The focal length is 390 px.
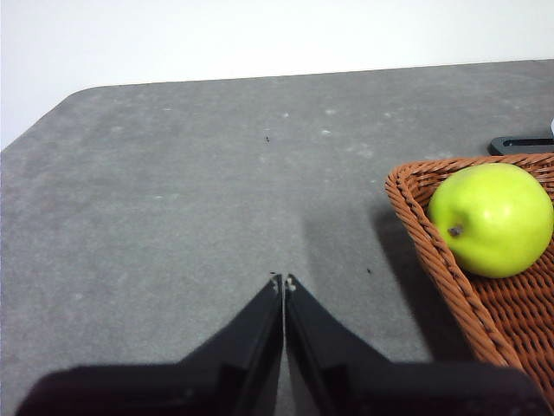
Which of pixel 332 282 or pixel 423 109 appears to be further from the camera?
pixel 423 109

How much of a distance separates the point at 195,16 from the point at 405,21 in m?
0.364

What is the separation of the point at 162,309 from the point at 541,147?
43.6 centimetres

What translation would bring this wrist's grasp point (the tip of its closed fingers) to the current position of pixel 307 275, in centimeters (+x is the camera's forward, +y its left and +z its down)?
(16.4, -1.8, 2.3)

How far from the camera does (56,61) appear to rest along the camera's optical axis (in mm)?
681

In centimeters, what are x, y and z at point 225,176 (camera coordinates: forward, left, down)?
(42.9, 6.4, -3.5)

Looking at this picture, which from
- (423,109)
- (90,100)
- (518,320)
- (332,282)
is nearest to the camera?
(518,320)

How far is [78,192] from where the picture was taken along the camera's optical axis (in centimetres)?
41.1

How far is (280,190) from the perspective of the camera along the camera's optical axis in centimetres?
40.1

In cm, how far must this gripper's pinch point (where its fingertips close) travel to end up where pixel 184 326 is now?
15.4

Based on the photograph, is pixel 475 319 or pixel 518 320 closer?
pixel 475 319

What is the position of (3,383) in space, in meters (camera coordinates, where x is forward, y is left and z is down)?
(0.232, 0.166, 0.104)

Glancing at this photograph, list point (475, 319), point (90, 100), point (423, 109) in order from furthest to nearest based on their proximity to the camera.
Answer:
1. point (90, 100)
2. point (423, 109)
3. point (475, 319)

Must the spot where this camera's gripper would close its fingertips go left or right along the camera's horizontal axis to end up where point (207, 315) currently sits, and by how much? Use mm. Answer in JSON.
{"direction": "left", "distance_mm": 52}

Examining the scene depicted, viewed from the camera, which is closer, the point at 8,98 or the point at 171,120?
the point at 171,120

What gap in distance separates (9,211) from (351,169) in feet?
1.142

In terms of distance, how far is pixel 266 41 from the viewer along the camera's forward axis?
691mm

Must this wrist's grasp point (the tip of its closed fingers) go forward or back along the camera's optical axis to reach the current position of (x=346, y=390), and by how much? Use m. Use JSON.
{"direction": "back", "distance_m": 0.078}

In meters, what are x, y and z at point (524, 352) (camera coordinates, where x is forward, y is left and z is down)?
(0.219, -0.134, 0.080)

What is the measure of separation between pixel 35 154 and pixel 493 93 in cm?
65.2

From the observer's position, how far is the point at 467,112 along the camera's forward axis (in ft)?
1.815

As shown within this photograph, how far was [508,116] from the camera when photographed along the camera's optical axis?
53.3 centimetres

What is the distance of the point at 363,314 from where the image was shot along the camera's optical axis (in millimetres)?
265

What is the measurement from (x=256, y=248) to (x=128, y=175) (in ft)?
0.653

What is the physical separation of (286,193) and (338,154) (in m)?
0.103

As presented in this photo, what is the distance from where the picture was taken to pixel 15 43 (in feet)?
2.156

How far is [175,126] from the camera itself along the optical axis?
0.552 metres
